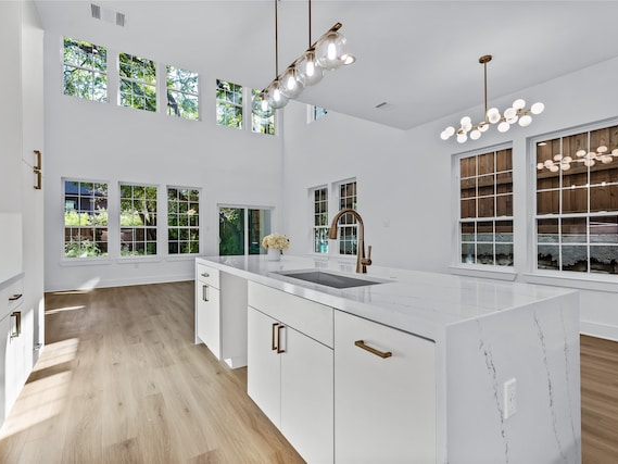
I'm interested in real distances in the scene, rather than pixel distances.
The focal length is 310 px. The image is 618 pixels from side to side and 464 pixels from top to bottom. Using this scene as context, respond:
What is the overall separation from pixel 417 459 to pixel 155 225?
23.1 feet

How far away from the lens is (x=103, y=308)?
4.53m

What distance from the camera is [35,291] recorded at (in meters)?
2.47

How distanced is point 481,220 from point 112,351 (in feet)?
15.0

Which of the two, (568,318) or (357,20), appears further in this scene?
(357,20)

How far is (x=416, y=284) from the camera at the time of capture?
1.41 metres

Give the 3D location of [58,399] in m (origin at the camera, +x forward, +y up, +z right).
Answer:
(2.00, -1.08, -1.62)

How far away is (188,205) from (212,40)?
5.00 meters

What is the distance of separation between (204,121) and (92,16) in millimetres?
5092

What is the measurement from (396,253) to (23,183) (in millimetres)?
4823

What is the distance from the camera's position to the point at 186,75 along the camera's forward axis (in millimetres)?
7255

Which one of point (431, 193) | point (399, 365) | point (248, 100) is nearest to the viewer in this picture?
point (399, 365)

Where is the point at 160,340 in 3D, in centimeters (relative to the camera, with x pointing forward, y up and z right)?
(312, -109, -149)

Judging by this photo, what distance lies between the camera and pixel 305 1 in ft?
7.62

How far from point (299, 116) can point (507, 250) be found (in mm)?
5613

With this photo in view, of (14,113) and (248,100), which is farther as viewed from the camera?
(248,100)

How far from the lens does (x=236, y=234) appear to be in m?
7.93

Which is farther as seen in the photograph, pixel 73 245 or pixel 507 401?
pixel 73 245

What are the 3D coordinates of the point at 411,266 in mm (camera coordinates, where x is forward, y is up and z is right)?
(5182, -568, 1669)

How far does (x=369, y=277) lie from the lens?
1702 millimetres

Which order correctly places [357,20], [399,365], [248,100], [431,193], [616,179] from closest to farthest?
[399,365] < [357,20] < [616,179] < [431,193] < [248,100]

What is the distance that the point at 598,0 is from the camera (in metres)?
2.34

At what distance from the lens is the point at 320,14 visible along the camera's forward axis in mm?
2467
